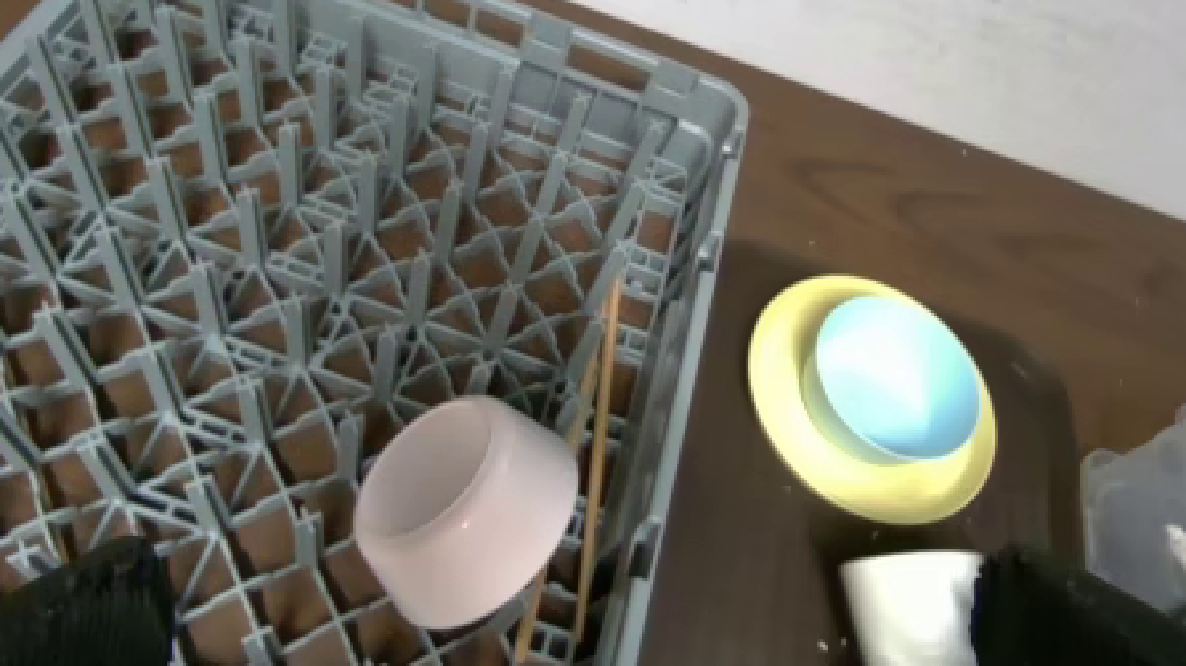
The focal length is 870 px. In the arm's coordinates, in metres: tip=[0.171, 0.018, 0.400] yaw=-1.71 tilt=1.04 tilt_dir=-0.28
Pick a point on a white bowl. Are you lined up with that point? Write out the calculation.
White bowl: at (465, 500)
Where the gripper would land if lowered straight down: below the picture
Gap right in the picture: about 0.024 m
Gap up in the picture: about 0.106 m
Picture right, in the arm's axes = (cos(yaw), sin(yaw)) = (cos(-1.71), sin(-1.71)) = (-0.139, -0.990)
Picture up, in the arm's axes = (-sin(yaw), cos(yaw)) = (0.990, -0.139)
Move = gap right * picture right + gap up * picture up = 0.024 * (-0.139, -0.990) + 0.106 * (0.990, -0.139) = (0.102, -0.038) m
New position = tip + move = (0.171, 0.018) + (0.102, -0.038) = (0.273, -0.020) m
Length of the move = sqrt(0.102^2 + (-0.038)^2) = 0.109 m
Lined up (within 0.02 m)? 0.109 >= 0.02, so no
